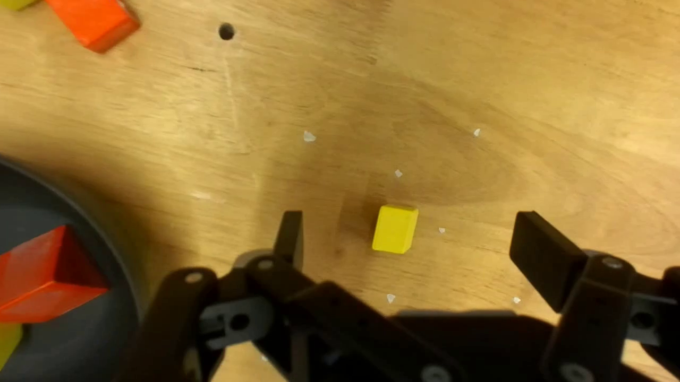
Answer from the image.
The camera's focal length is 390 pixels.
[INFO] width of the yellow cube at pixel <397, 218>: 2.5 cm.
